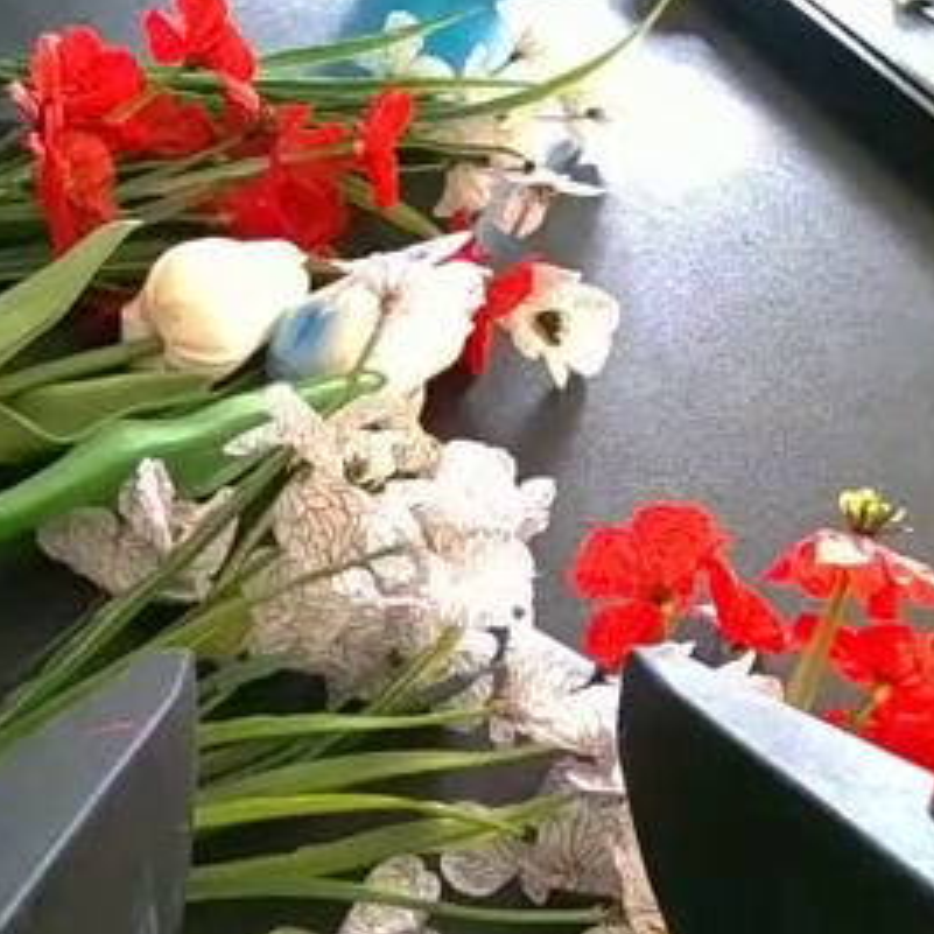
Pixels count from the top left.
Picture-wise, does getting the white bloom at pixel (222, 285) to the red flower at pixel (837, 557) require moving it down or up?
[a] up
[b] down
b
What horizontal direction, left or right, takes the red flower to the white bloom in this picture?
[a] right
[b] left
b
Please say whether the white bloom is narrow enough for gripper fingers that open to 4 cm.
[a] Yes
[b] No
a
